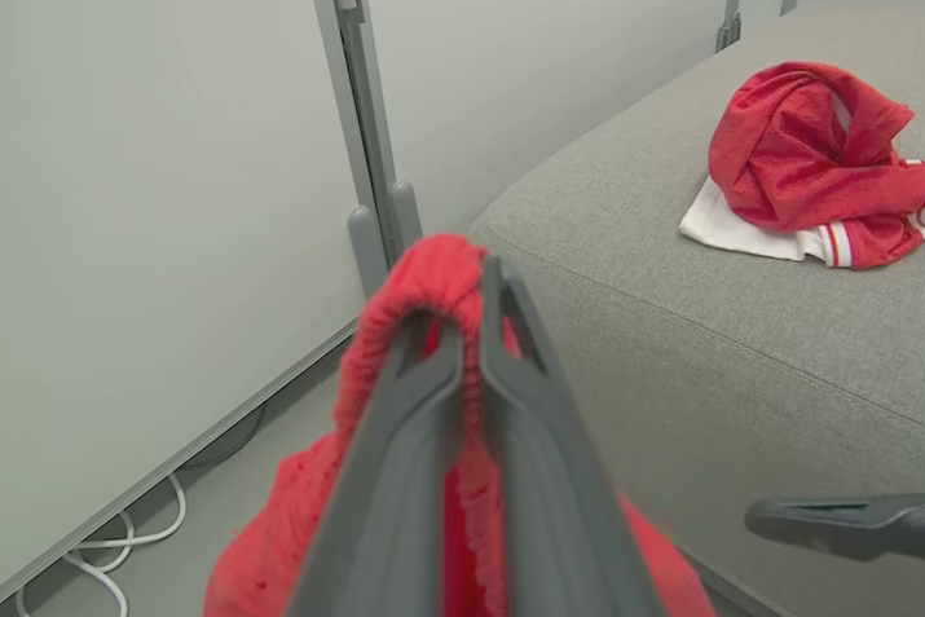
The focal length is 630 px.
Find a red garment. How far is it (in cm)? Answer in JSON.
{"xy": [811, 172], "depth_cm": 47.6}
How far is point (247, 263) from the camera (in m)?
0.732
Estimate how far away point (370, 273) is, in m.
0.891
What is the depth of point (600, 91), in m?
1.209
